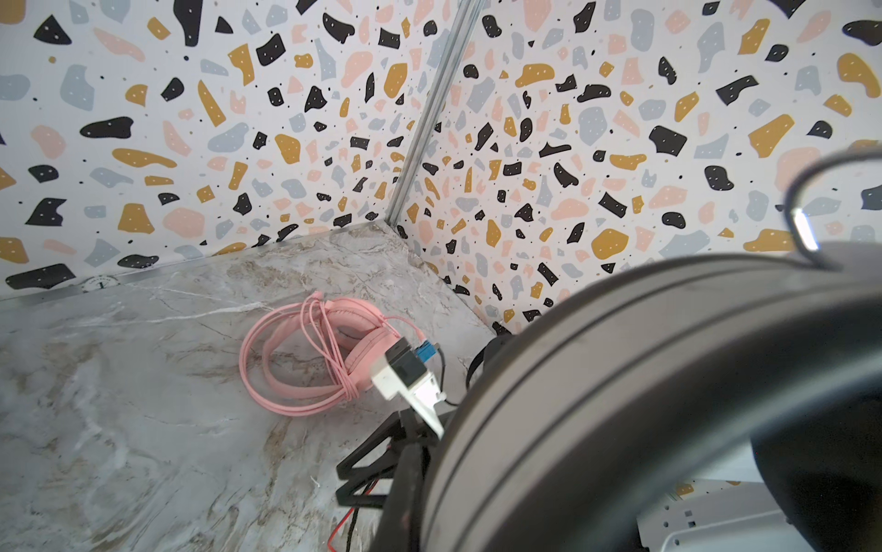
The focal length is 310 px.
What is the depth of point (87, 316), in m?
0.419
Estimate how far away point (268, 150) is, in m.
0.538
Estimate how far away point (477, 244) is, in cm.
80.0
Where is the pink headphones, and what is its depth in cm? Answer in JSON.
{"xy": [347, 313], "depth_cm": 49.7}
